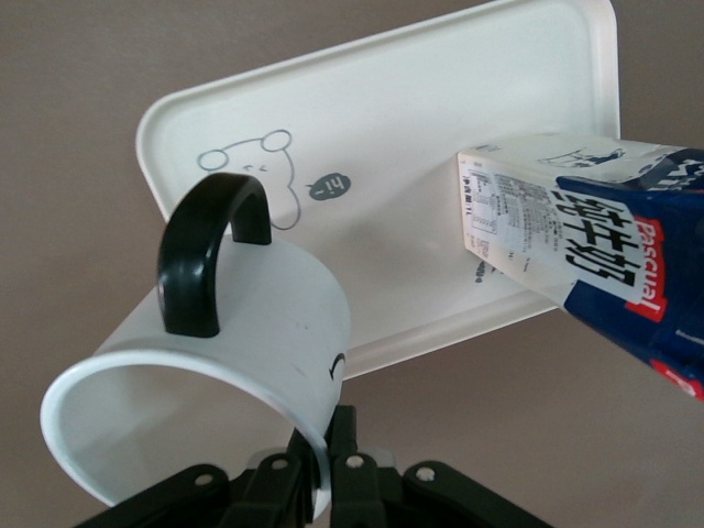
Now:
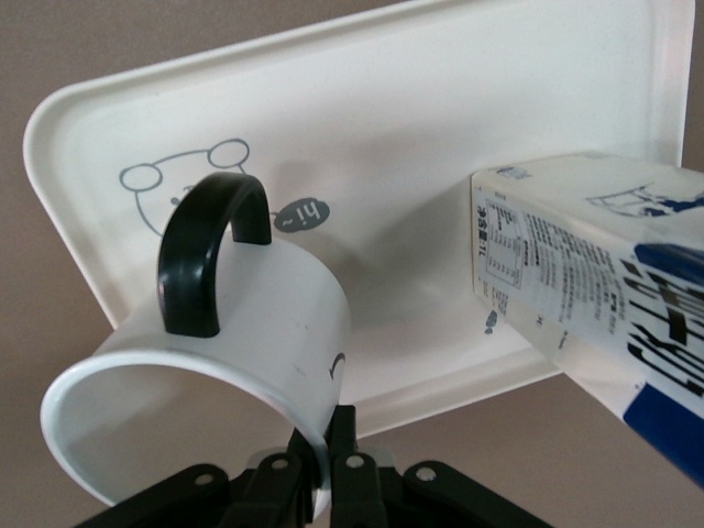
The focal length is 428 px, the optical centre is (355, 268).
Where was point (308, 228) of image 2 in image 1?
[335, 196]
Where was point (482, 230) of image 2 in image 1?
[467, 194]
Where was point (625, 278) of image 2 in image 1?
[556, 205]
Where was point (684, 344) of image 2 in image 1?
[595, 244]
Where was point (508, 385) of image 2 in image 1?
[497, 325]
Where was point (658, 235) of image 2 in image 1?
[575, 174]
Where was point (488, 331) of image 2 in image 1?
[479, 280]
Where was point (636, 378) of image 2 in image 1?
[571, 278]
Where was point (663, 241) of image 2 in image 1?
[576, 176]
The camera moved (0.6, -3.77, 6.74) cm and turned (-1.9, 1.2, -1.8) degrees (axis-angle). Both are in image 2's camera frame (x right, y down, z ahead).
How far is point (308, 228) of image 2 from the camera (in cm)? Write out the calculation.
In image 1: (335, 196)
Lens distortion: small
Without the rotation = (335, 196) rotated by (1.9, -1.2, 1.8) degrees = (328, 180)
Shift in y = 180 − 228 = -48 px
Pixels from centre = 180 − 268 = -88 px
Depth = (focal length × move down − pixels from centre × move ahead) / shift = (428 × (-3.77) − (-88) × 6.74) / (-48) = (-1613.56 − (-593.12)) / (-48) = -1020.44 / (-48) = 21.3 cm
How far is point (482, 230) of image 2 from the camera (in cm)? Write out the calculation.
In image 1: (467, 194)
Lens distortion: small
Without the rotation = (467, 194) rotated by (1.9, -1.2, 1.8) degrees = (461, 183)
Shift in y = 183 − 230 = -47 px
Pixels from centre = 183 − 268 = -85 px
Depth = (focal length × move down − pixels from centre × move ahead) / shift = (428 × (-3.77) − (-85) × 6.74) / (-47) = (-1613.56 − (-572.9)) / (-47) = -1040.66 / (-47) = 22.1 cm
